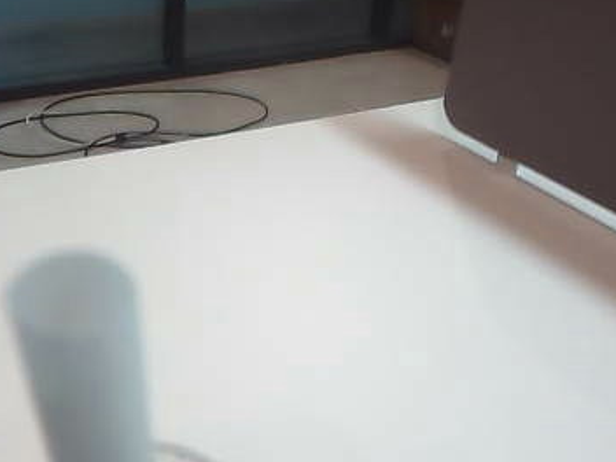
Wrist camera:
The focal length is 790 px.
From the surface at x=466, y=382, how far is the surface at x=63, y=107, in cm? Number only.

231.9

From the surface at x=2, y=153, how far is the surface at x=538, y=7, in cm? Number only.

188.0

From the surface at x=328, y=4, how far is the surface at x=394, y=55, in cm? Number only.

39.2

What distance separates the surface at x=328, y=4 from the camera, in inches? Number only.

127.3

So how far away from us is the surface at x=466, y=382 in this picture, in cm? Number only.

57.8

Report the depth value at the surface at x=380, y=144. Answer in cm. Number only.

93.0

